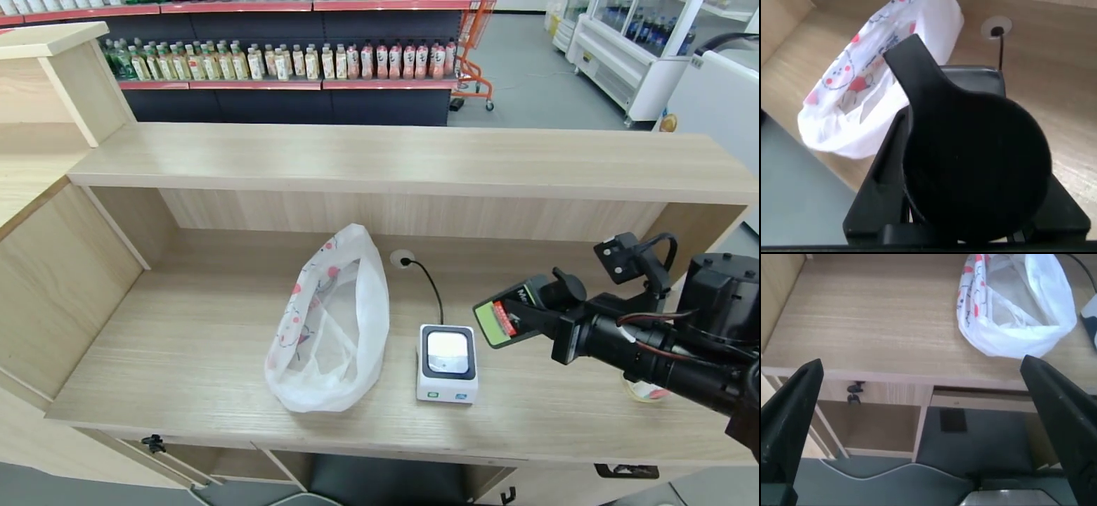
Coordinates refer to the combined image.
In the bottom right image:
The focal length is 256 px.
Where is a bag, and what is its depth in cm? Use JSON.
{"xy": [1014, 298], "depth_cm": 53.9}
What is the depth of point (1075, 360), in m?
0.469
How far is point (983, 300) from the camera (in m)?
0.468
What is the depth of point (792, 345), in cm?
47.3
